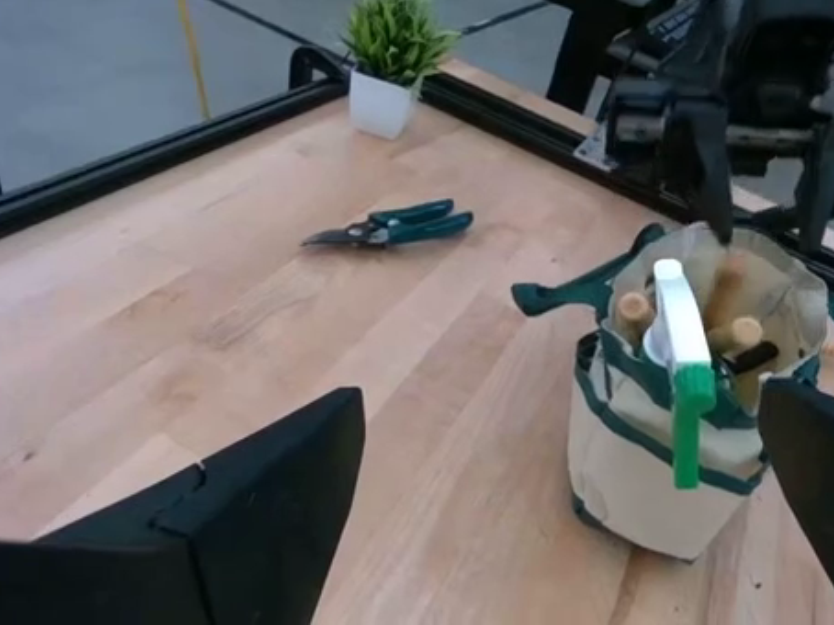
> Can you confirm the green spray bottle at column 682, row 357 lies to the right of the end effector? Answer yes or no.
yes
> What depth does the camera see the green spray bottle at column 682, row 357 at?
237 mm
